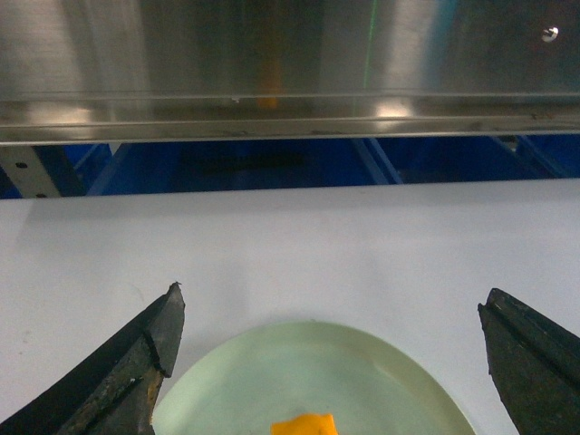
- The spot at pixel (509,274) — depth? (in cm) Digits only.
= 29.4
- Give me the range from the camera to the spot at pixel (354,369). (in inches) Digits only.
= 9.0
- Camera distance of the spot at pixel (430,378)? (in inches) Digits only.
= 8.4
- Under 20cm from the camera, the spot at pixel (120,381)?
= yes
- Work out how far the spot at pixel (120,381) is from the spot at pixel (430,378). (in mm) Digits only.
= 191
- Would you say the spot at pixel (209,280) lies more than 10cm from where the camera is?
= yes
